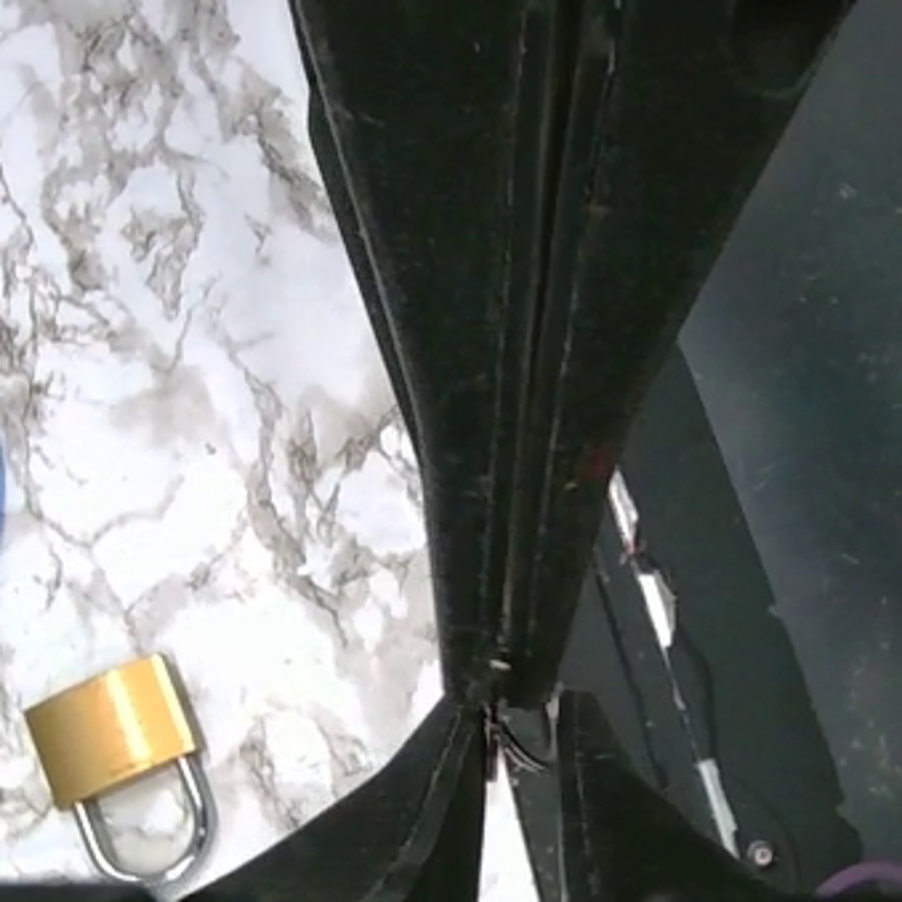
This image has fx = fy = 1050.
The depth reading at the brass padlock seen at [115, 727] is 47 cm.
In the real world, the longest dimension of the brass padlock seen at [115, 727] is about 10 cm.
